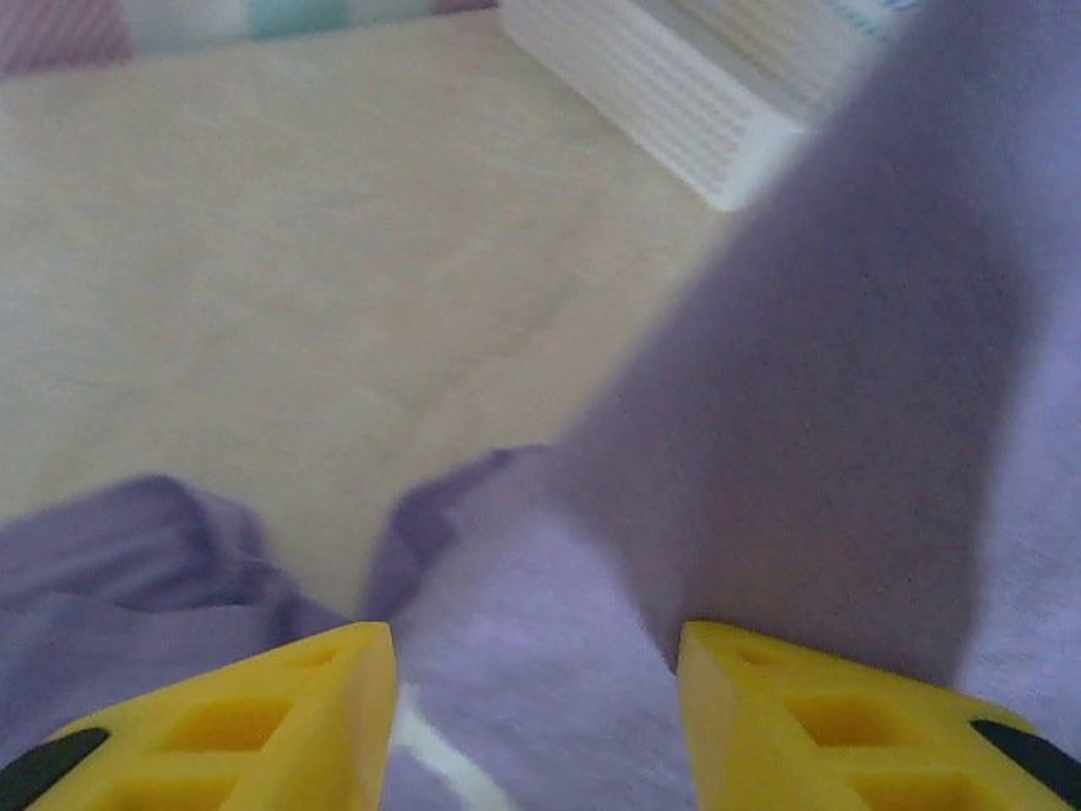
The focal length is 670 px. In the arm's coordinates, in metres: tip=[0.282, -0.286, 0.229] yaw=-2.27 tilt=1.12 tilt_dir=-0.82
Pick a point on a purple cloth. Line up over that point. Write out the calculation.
Purple cloth: at (141, 587)
Where the gripper would land: below the picture
Gap right in the picture ≈ -0.119 m
Gap up in the picture ≈ 0.079 m
Picture right, in the arm's axes = (cos(yaw), sin(yaw)) = (cos(-2.27), sin(-2.27)) = (-0.644, -0.765)
Picture up, in the arm's axes = (-sin(yaw), cos(yaw)) = (0.765, -0.644)
Move = gap right · picture right + gap up · picture up = -0.119 · (-0.644, -0.765) + 0.079 · (0.765, -0.644) = (0.137, 0.040) m
New position = tip + move = (0.282, -0.286) + (0.137, 0.040) = (0.419, -0.246) m
Length of the move = √(0.137² + 0.040²) = 0.143 m
Lined up before the move (within 0.02 m)? 0.143 ≥ 0.02, so no
